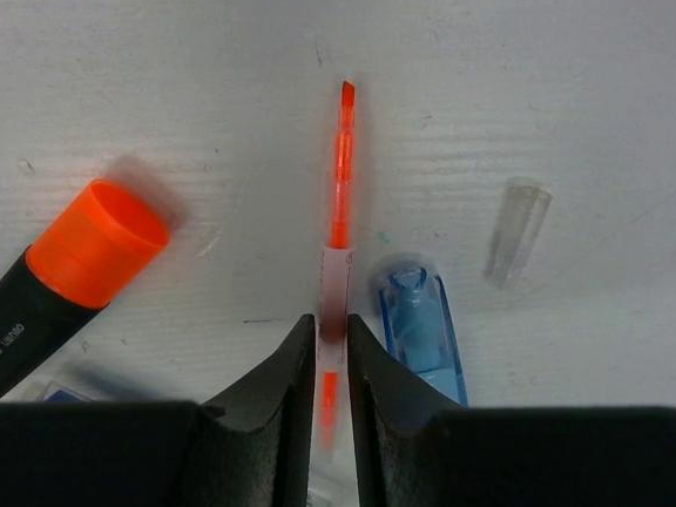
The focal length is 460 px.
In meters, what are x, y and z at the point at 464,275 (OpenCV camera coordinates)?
(0.041, 0.007, 0.151)

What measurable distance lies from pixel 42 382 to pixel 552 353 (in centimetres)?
18.9

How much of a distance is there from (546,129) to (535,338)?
2.98 inches

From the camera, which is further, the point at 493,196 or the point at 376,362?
the point at 493,196

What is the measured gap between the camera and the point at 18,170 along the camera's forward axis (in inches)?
5.10

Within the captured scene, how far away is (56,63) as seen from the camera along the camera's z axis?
0.382 feet

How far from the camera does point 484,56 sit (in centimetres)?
11.8

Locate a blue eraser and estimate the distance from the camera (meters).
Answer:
(423, 333), 0.147 meters

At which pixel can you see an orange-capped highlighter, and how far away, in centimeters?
(62, 286), 12.9 centimeters

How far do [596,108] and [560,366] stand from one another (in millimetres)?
95

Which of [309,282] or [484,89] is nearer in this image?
[484,89]

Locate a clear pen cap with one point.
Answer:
[516,230]

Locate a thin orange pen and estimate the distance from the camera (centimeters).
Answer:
(343, 169), 13.1 centimeters

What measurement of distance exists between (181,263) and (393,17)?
9.4 centimetres

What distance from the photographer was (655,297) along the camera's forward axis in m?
0.157

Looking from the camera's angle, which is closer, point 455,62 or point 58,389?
point 455,62

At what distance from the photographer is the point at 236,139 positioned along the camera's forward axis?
127mm

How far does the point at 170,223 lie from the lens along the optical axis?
13.9 cm

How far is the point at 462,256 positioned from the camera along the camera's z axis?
147mm

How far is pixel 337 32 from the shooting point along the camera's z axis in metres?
0.115

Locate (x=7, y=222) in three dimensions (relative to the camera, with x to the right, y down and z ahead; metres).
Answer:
(-0.100, -0.009, 0.137)
